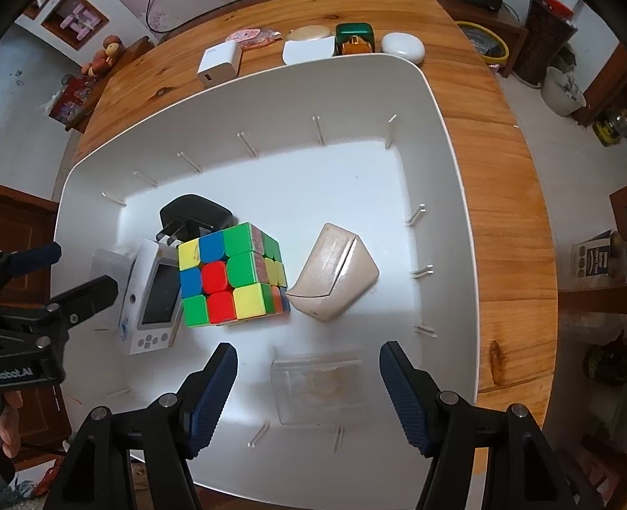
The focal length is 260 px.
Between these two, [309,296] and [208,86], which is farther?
[208,86]

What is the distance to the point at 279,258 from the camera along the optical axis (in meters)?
0.19

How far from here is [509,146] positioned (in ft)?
0.57

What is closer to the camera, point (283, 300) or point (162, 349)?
point (283, 300)

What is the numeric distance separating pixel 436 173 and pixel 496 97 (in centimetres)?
18.8

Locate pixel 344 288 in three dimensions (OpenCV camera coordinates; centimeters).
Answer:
(1.9, 2.0, 15.8)

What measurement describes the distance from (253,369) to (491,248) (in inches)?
8.06

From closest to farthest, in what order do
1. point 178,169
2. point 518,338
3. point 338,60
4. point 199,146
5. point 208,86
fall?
1. point 338,60
2. point 518,338
3. point 199,146
4. point 178,169
5. point 208,86

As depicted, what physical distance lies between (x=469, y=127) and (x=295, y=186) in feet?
0.55

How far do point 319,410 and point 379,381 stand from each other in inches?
1.95

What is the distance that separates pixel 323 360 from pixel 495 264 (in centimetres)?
14.9

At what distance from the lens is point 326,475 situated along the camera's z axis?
4.19 inches

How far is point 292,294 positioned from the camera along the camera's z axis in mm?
161

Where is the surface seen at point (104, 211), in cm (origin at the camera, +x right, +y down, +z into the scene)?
(-22.5, -5.3, 21.2)

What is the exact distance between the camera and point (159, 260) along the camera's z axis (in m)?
0.16

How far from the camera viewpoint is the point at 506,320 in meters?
0.15

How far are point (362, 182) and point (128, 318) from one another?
0.20 meters

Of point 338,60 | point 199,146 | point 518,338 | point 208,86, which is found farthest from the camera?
point 208,86

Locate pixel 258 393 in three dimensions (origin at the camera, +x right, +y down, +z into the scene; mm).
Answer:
(-43, 106, 178)

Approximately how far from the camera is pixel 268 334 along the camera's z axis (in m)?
0.18

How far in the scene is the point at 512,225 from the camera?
0.16 m

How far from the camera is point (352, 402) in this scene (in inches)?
6.44

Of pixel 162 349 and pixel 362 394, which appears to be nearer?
pixel 362 394
